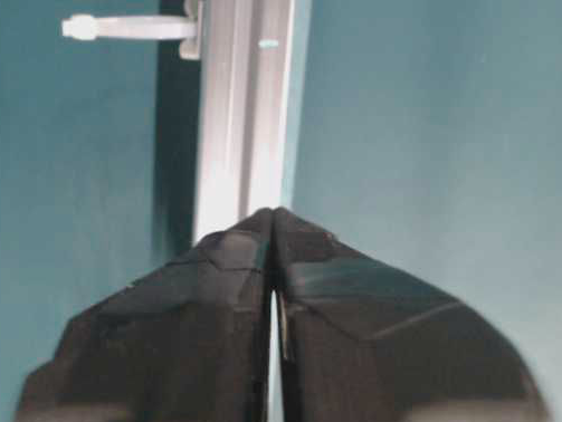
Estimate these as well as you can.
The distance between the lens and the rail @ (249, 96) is 25.0 cm.
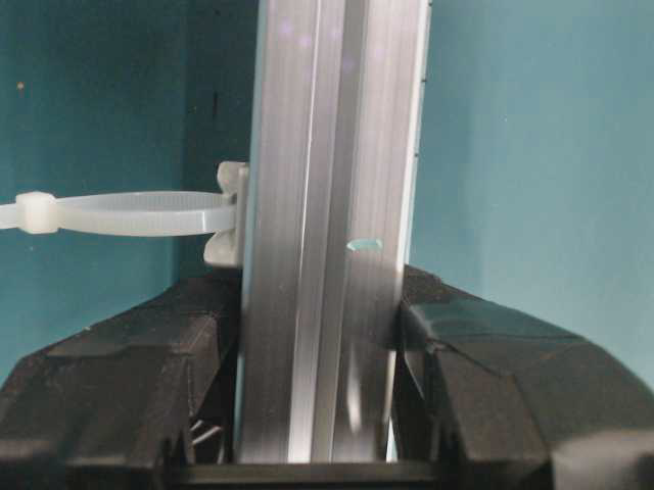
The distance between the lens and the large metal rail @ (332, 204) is 11.1 cm.
